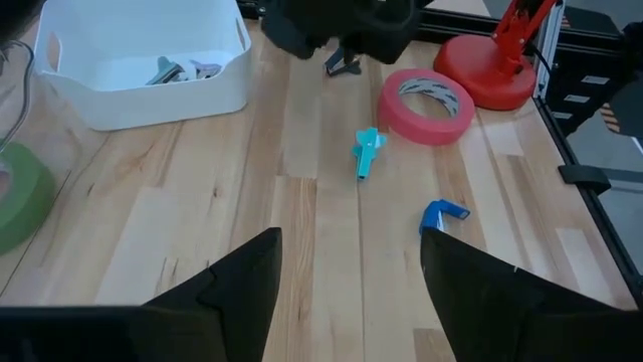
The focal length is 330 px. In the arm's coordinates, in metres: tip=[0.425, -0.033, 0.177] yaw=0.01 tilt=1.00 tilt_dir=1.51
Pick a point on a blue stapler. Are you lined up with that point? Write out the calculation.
Blue stapler: pixel (440, 206)
Spot straight below the gripper: (311, 348)
Error right in the picture ≈ 0.128 m
Error up in the picture ≈ 0.132 m
Picture right, in the arm's axes = (cos(yaw), sin(yaw)) = (cos(0.01), sin(0.01)) = (1.000, 0.010)
Picture up, in the arm's axes = (-sin(yaw), cos(yaw)) = (-0.010, 1.000)
Move = error right × picture right + error up × picture up = 0.128 × (1.000, 0.010) + 0.132 × (-0.010, 1.000) = (0.127, 0.133) m
New position = tip + move = (0.425, -0.033) + (0.127, 0.133) = (0.552, 0.100) m
Distance to move = √(0.127² + 0.133²) = 0.184 m
Lined up (within 0.02 m)? 0.184 ≥ 0.02, so no
